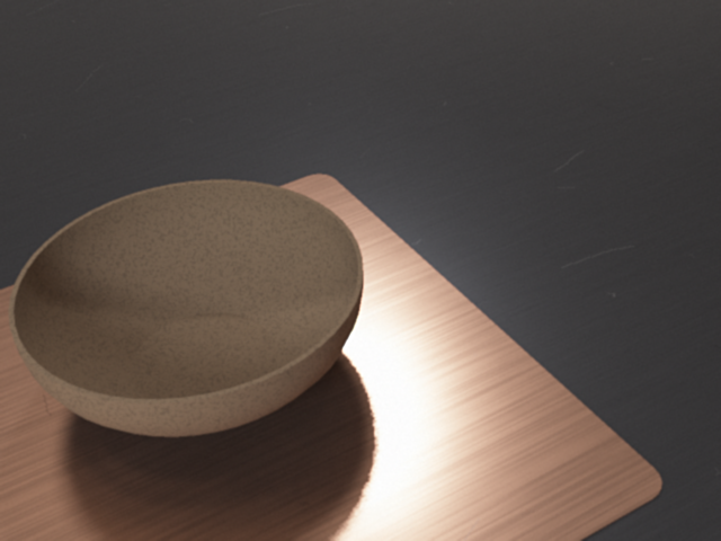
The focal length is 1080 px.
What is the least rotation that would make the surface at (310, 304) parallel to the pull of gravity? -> 56°
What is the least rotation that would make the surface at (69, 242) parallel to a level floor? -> 84°
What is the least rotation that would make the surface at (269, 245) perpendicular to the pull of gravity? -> 49°
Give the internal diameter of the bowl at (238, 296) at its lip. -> 12 centimetres
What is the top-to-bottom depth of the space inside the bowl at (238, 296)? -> 4 centimetres
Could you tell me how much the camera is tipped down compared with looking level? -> 38°
